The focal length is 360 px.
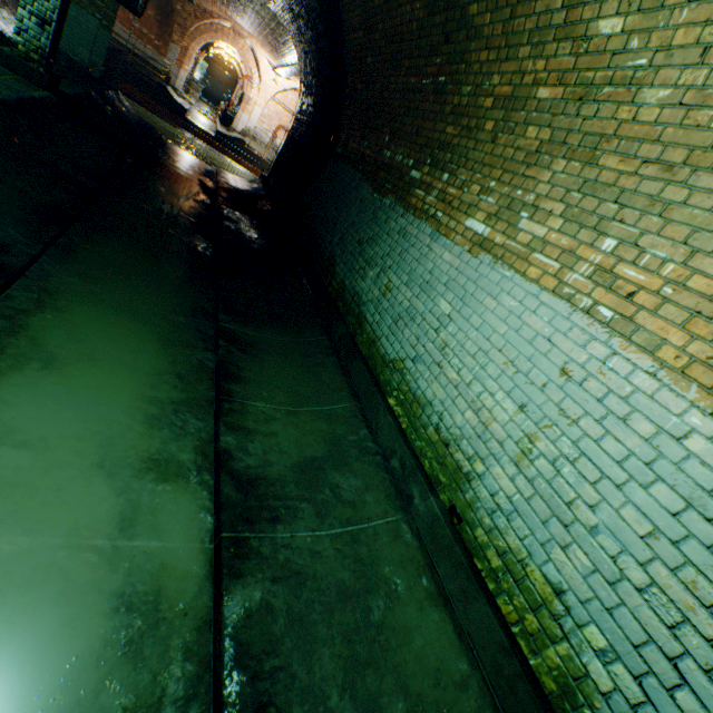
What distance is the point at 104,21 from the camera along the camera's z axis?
883 cm

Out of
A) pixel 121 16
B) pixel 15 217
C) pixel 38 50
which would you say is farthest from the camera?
pixel 121 16

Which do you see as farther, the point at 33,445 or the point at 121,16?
the point at 121,16

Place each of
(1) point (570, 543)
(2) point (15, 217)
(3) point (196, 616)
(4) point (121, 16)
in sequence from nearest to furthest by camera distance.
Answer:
(3) point (196, 616) → (1) point (570, 543) → (2) point (15, 217) → (4) point (121, 16)

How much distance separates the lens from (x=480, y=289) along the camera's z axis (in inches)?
122

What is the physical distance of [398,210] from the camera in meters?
4.62

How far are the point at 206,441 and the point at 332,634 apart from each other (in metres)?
1.59

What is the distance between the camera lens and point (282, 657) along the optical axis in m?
1.82

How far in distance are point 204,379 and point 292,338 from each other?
1388 millimetres

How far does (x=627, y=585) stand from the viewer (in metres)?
1.76

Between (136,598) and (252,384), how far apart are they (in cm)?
194

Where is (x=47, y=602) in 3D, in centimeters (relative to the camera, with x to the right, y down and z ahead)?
(-138, 109, 159)

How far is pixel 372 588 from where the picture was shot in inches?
90.0

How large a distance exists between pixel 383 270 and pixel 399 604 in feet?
11.3

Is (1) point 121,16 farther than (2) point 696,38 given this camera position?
Yes

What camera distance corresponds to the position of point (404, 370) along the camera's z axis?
11.7 feet

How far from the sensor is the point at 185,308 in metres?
4.13

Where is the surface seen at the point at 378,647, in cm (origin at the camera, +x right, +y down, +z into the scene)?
(12, 166, 203)

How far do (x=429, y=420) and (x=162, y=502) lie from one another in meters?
2.07

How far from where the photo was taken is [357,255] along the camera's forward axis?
5.14 meters

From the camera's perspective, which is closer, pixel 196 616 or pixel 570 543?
pixel 196 616

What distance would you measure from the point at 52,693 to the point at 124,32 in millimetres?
28229

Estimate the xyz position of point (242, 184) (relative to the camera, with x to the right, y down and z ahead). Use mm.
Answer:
(-3594, -5417, 11219)
